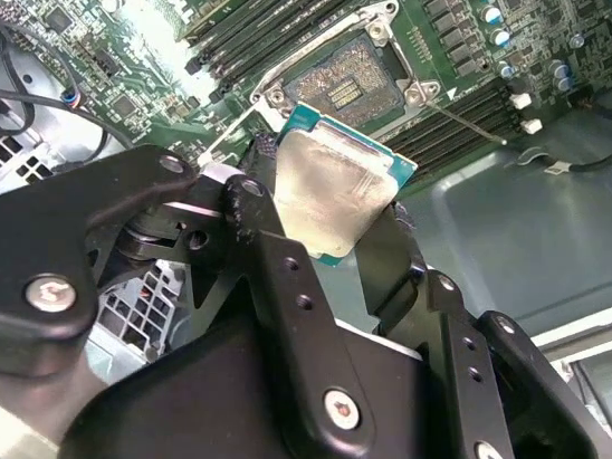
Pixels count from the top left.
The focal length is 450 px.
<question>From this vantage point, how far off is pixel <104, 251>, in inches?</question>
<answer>3.4in</answer>
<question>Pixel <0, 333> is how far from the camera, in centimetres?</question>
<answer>5.4cm</answer>
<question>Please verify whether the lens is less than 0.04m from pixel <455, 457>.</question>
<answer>No</answer>
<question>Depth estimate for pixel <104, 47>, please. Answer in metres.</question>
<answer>0.257m</answer>
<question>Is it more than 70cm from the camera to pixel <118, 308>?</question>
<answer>No</answer>
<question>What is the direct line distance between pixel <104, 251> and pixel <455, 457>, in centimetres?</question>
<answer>7.2cm</answer>
